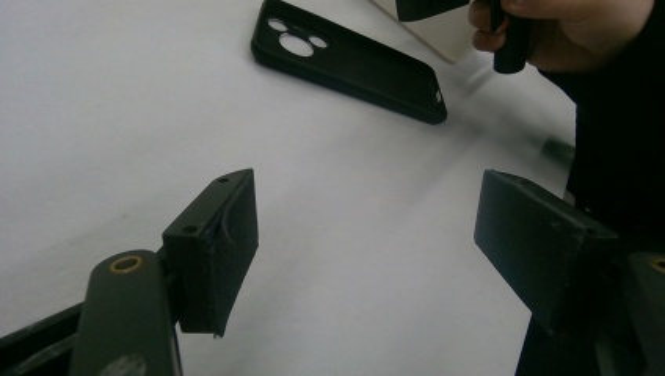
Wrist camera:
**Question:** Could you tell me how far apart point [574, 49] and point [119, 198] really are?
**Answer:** 31.5 centimeters

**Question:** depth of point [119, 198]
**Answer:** 15.3 centimeters

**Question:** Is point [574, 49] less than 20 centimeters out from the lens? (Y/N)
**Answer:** N

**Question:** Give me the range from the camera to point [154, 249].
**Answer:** 14.5 centimeters

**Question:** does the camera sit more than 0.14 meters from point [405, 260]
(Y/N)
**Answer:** Y

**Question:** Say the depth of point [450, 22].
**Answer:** 33.8 centimeters

